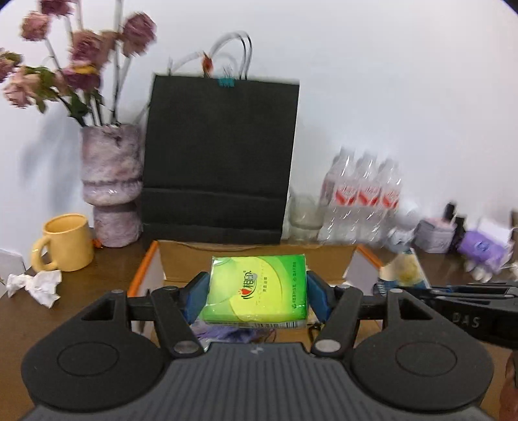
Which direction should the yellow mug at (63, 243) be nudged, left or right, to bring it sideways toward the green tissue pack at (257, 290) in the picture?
right
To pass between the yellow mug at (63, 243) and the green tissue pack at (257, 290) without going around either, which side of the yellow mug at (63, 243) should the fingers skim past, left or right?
right
